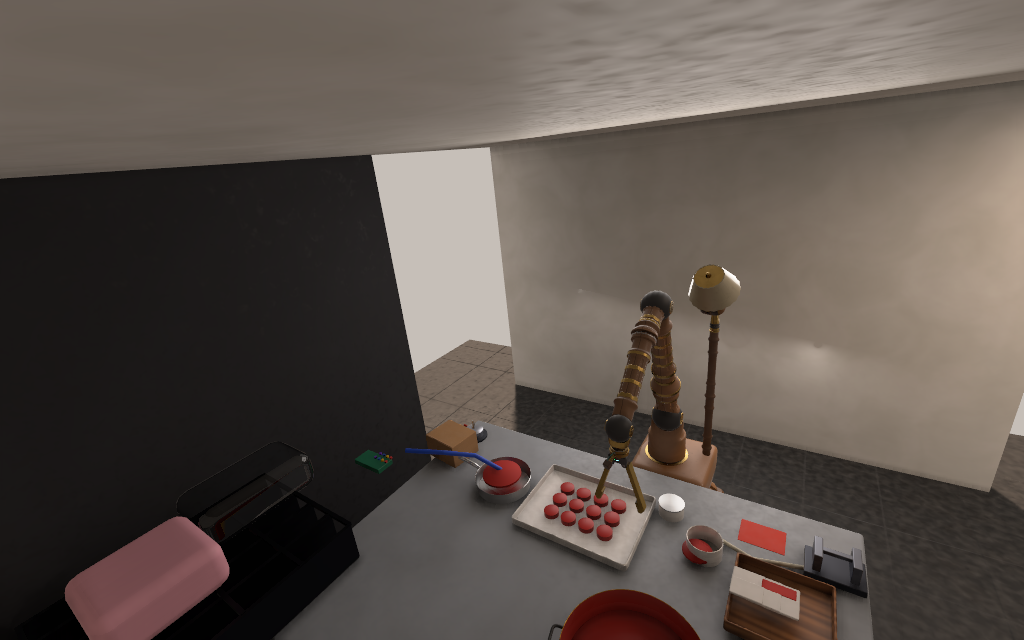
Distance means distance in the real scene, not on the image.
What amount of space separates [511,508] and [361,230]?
6.082 feet

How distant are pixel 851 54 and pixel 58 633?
2683 millimetres

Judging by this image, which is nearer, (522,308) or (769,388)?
(769,388)

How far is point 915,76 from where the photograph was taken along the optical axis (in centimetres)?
129.9

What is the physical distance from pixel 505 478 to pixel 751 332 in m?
2.158

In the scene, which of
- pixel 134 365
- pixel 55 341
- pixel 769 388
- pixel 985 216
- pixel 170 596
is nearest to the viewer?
pixel 170 596

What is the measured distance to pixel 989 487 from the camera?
2.703 metres

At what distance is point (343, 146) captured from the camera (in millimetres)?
1718

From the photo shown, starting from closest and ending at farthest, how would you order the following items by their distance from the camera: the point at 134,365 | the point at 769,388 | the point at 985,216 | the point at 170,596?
1. the point at 170,596
2. the point at 134,365
3. the point at 985,216
4. the point at 769,388

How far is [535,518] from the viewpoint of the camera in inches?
76.23

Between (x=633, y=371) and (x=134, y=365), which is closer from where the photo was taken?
(x=633, y=371)

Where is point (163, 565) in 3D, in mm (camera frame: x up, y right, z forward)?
(-797, -1131, 1422)

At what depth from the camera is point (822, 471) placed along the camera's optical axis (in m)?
3.014

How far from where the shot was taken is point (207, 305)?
6.798 feet

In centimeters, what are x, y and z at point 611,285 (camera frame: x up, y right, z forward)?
(28.5, 82.2, 362.3)

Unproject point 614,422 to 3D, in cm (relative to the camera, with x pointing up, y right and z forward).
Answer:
(-35.3, 35.3, 151.0)

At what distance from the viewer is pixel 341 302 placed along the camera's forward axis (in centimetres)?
267.7

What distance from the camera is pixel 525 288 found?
13.492ft

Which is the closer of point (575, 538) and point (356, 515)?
point (575, 538)

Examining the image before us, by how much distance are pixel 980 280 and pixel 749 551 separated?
2.125 m

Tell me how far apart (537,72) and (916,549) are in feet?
10.655

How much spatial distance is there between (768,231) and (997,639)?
89.08 inches

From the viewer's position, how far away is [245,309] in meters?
2.216
